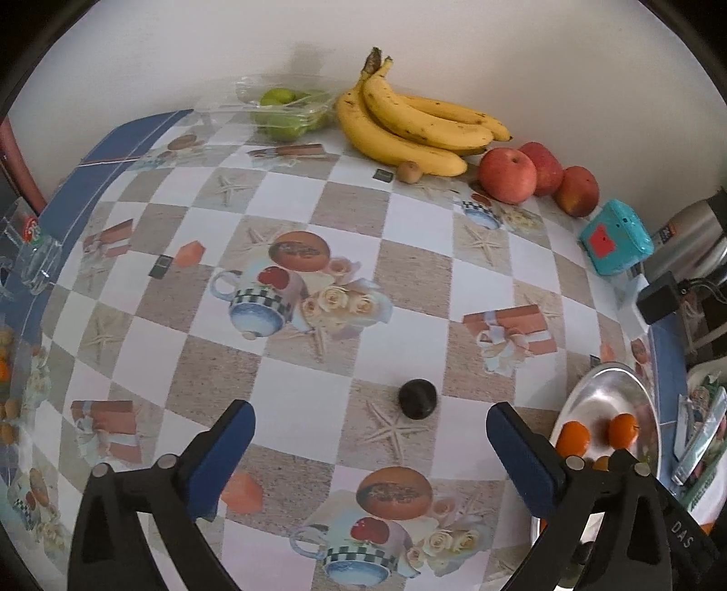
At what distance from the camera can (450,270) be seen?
0.236 metres

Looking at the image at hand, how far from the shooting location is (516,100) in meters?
0.266

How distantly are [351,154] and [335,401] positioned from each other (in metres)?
0.269

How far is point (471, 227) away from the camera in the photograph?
0.853ft

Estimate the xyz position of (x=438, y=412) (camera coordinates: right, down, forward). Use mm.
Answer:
(51, 66, 189)

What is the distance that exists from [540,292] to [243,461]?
29.8 cm

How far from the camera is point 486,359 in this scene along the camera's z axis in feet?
0.687

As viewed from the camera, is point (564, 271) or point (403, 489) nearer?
point (403, 489)

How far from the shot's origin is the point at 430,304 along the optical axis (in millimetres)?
221

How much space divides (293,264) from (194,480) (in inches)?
7.29

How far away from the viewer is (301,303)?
206mm

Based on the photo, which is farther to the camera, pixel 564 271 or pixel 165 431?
pixel 564 271

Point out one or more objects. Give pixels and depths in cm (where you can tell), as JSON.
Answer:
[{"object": "clear box", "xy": [282, 112]}, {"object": "dark plum", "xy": [417, 399], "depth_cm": 17.2}, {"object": "teal container", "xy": [616, 239]}]

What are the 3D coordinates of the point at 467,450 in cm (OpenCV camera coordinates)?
(7.3, 9.5, 18.0)

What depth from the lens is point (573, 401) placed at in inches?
6.73

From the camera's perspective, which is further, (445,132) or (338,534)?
(445,132)

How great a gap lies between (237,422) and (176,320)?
0.150m

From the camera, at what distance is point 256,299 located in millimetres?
203
